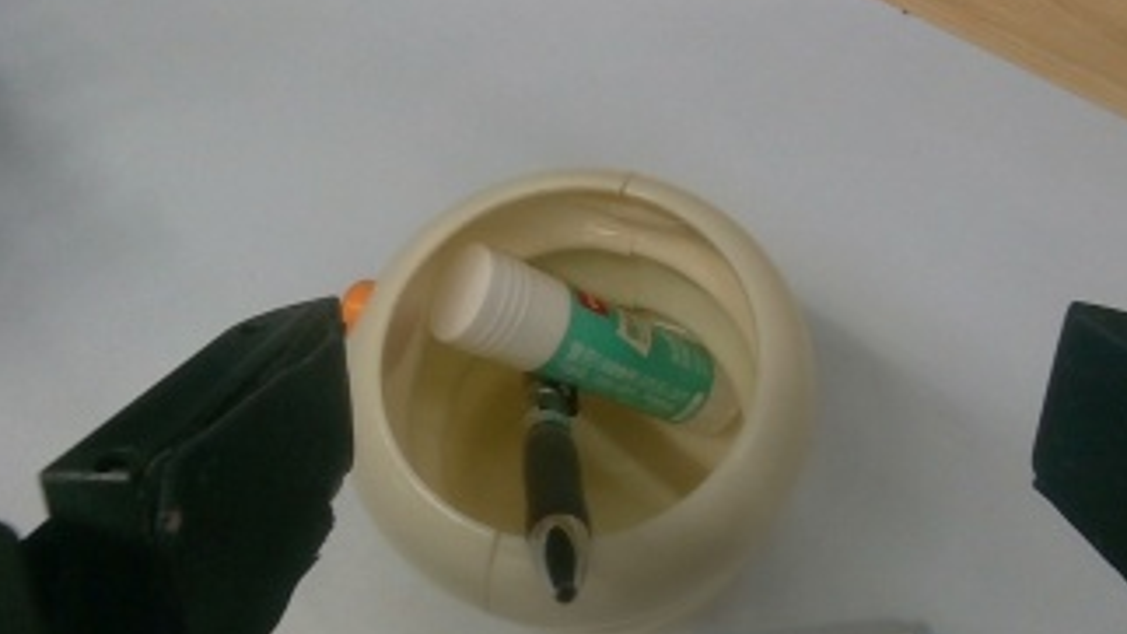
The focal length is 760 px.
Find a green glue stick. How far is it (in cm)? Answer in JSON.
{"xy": [509, 317], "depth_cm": 18.0}
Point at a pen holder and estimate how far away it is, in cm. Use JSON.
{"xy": [607, 239], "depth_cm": 20.1}
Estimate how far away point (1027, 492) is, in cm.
23.2
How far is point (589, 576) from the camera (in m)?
0.139
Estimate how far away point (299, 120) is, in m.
0.319
